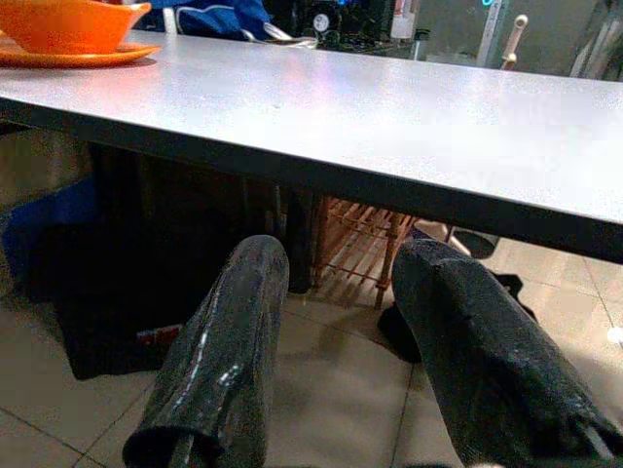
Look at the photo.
At what distance from the camera does the orange bowl seen at <67, 20> appear? -> 40.8 cm
Distance of point <55, 185> from camera < 61 cm? -> no
If I'm looking through this camera, how far away is point <228, 290>? -> 7.2 cm
Out of point <351, 442> and point <484, 439>, which is closer in? -> point <484, 439>
From the camera's point of view, how much farther is point <345, 349> than point <94, 72>? -> 58.3 cm
